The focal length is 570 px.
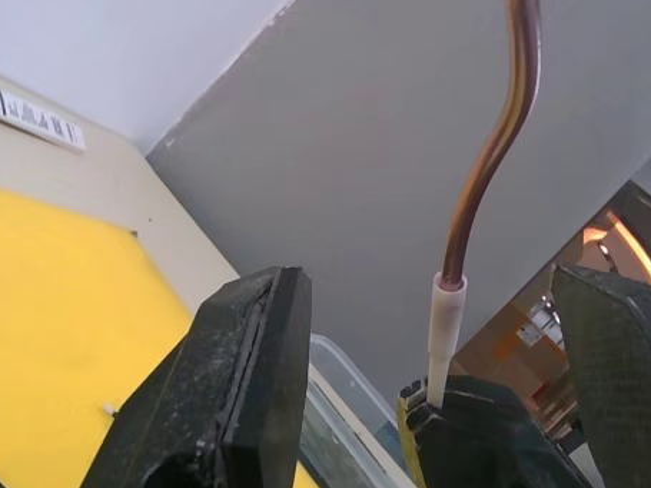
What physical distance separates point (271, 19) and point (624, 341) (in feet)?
2.86

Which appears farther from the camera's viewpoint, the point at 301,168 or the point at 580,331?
the point at 301,168

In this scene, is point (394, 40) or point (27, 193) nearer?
point (27, 193)

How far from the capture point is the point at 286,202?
0.87 m

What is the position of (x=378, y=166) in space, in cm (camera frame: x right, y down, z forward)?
(8.1, -11.8, 86.4)

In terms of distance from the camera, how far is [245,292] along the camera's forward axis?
0.08 m

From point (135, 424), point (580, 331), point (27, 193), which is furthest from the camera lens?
point (27, 193)

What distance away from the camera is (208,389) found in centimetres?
6.2

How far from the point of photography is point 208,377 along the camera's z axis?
6.4 cm

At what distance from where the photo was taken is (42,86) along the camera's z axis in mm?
710

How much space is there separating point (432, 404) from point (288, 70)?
2.640 ft

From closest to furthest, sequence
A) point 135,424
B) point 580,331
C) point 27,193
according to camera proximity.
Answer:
point 135,424, point 580,331, point 27,193

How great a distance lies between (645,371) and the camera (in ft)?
0.21

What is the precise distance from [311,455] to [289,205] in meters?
0.48

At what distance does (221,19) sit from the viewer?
80.9 centimetres

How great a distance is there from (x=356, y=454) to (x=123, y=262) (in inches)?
9.68

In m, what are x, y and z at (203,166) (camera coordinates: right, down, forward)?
(-0.183, -0.116, 0.874)

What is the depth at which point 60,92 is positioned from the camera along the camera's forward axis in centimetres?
73.4

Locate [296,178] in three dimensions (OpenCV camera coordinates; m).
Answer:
(-0.043, -0.099, 0.864)

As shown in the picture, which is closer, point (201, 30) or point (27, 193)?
point (27, 193)

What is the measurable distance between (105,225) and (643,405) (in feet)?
1.67

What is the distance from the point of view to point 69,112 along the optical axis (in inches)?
29.86
